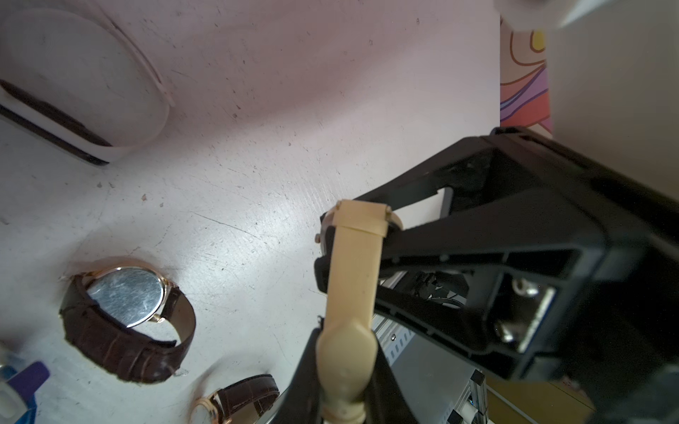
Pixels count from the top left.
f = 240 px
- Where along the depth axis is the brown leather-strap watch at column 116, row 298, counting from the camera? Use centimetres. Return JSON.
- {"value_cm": 14.2}
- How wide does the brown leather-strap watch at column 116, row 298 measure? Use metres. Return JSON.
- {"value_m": 0.071}
